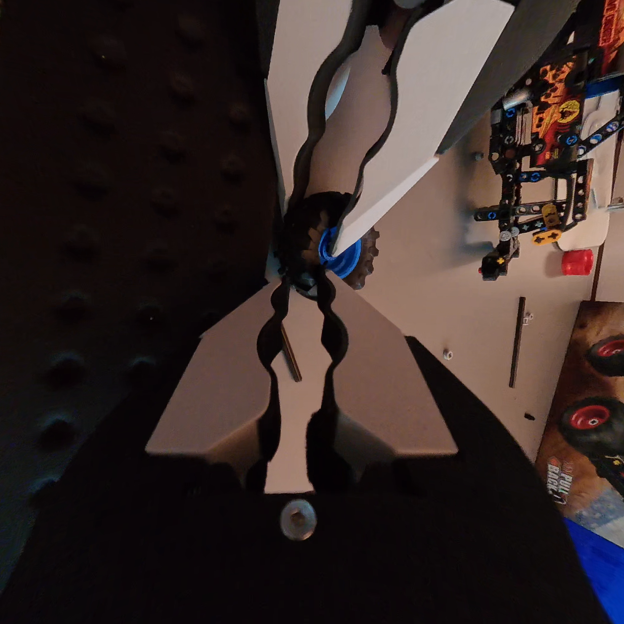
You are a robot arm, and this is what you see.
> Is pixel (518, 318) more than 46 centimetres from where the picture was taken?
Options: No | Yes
No
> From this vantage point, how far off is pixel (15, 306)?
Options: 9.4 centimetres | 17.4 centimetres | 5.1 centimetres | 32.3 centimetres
9.4 centimetres
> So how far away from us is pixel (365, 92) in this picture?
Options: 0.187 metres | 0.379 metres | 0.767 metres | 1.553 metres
0.187 metres
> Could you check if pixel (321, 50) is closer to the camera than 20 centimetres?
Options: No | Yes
Yes
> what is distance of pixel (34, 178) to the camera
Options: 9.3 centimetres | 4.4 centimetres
9.3 centimetres
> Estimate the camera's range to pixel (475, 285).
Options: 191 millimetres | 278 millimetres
278 millimetres
